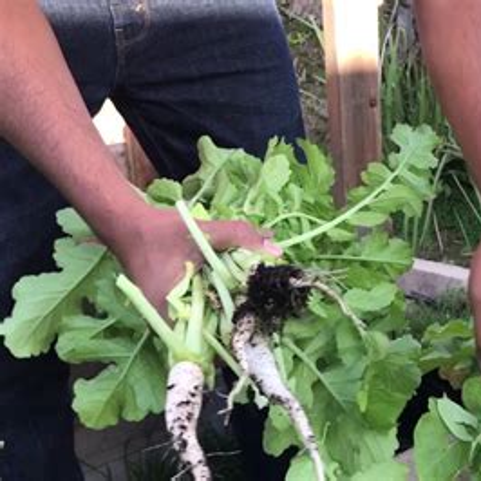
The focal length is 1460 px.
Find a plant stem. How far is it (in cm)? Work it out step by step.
Pixel: (346, 212)
Edge pixels: (282, 248), (407, 163)
Span in the image = √((407 − 282)² + (248 − 163)²) = 151 px
True span ≈ 14.5 cm
Depth = focal length × true span / span in the image = 1460 × 14.5 / 151 = 140.2 cm
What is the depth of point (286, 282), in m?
1.207
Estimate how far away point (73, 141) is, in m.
1.212
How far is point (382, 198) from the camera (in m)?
1.492
